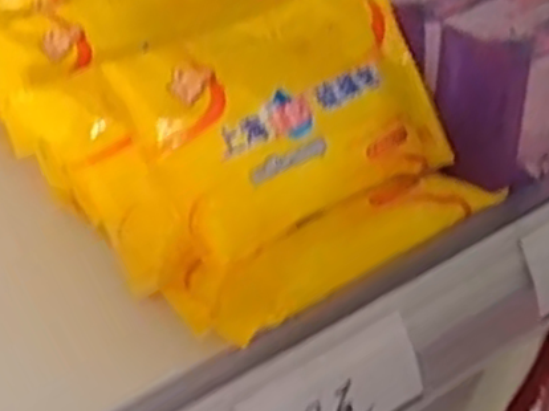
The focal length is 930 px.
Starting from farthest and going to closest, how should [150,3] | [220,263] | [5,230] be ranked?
[5,230] > [150,3] > [220,263]

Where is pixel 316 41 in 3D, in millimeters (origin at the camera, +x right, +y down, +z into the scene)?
(15, -56, 327)

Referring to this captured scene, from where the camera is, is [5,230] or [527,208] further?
[5,230]

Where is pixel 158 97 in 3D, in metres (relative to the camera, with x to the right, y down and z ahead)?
(-0.036, -0.033, 0.295)

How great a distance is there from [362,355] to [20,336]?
221 mm

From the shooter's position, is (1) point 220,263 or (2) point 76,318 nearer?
(1) point 220,263

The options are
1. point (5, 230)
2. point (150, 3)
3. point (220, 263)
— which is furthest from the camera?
point (5, 230)

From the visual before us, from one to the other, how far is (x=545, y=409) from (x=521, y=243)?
794mm

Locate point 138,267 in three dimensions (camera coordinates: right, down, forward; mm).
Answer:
(-47, 21, 322)

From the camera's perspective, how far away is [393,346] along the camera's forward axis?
32.6 centimetres

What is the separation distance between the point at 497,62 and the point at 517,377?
0.628 metres

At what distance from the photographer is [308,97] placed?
0.312 meters

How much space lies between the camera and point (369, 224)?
0.317m

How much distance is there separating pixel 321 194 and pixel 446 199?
48mm

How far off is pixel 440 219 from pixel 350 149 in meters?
0.041

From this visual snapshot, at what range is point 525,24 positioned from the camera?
33.5 cm

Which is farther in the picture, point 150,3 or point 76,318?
point 76,318

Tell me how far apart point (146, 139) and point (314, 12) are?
8.4cm

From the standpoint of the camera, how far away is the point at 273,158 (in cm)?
30.1

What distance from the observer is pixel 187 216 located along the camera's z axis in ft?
0.964

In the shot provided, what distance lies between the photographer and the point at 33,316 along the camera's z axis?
473 millimetres

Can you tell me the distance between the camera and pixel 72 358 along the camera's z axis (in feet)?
1.550

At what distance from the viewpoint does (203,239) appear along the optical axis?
0.294 meters
